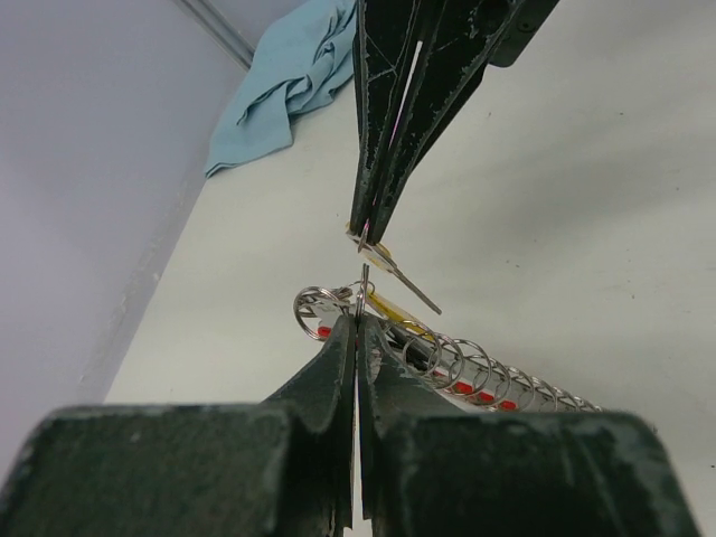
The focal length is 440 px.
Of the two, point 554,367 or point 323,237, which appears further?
point 323,237

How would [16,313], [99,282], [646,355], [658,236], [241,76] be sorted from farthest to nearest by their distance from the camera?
1. [241,76]
2. [99,282]
3. [16,313]
4. [658,236]
5. [646,355]

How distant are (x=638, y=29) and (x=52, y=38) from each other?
0.68 meters

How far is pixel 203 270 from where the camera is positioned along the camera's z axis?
1.847 ft

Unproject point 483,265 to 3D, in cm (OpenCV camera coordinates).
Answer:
(8.3, -0.1, 30.6)

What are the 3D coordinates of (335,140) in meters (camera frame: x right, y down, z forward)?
(-0.035, -0.151, 0.517)

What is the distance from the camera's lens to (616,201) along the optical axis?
269mm

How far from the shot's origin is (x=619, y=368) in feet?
0.74

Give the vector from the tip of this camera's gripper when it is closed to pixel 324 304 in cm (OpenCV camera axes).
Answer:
(-1.2, -0.6, 0.7)

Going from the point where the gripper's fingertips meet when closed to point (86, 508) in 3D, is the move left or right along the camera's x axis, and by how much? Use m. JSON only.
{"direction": "left", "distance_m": 0.016}

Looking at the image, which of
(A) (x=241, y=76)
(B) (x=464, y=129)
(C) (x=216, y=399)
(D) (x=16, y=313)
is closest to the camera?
(B) (x=464, y=129)

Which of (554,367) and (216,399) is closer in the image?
(554,367)

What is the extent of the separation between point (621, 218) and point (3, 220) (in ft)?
2.08

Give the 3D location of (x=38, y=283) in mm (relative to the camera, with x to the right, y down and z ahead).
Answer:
(-403, 20, 533)

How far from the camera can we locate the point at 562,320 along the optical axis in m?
0.25

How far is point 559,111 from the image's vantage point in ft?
1.09

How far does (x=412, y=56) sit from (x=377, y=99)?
0.01 metres

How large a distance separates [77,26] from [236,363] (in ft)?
1.76

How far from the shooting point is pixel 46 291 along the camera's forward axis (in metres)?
0.54

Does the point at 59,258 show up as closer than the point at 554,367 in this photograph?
No

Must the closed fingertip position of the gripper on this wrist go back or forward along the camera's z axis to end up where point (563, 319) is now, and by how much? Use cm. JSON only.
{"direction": "forward", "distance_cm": 10.5}

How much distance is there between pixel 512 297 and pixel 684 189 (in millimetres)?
114

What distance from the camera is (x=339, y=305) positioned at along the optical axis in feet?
0.51

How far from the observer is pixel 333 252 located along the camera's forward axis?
0.42 m

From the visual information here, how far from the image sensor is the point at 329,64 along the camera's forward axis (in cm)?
54.6

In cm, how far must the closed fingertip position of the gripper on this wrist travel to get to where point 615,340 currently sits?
16.1

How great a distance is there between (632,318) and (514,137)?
0.18 m
